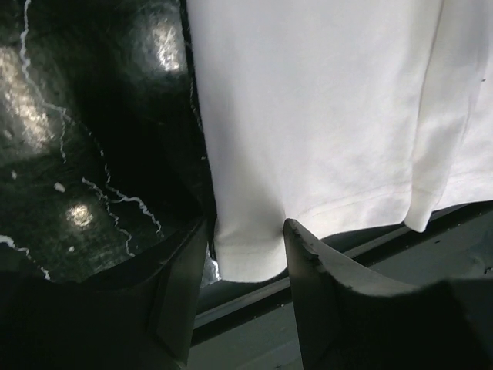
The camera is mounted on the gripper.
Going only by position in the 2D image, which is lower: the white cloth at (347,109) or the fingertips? the fingertips
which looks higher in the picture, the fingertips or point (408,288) the fingertips
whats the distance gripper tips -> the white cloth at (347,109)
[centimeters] 7.9
